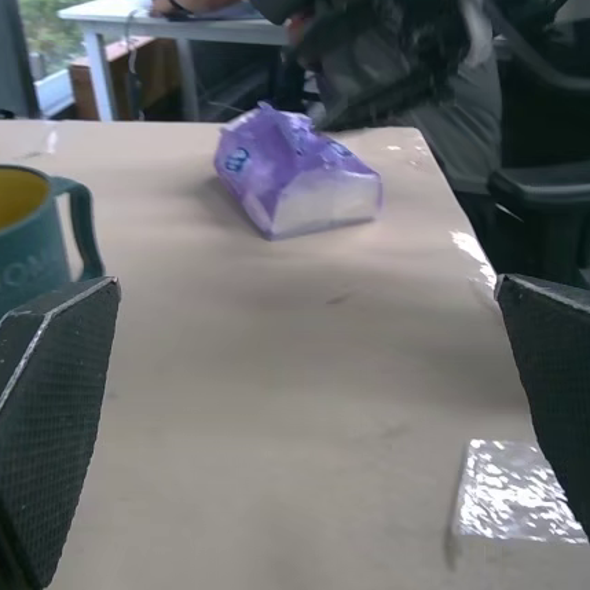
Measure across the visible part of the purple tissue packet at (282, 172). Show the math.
Physical size ≈ 12.2 cm
Edges: (226, 125), (344, 224)
Apparent size = √((344 − 226)² + (224 − 125)²) = 154 px
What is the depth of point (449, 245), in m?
0.376
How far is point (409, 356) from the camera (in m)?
0.281
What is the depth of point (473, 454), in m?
0.231
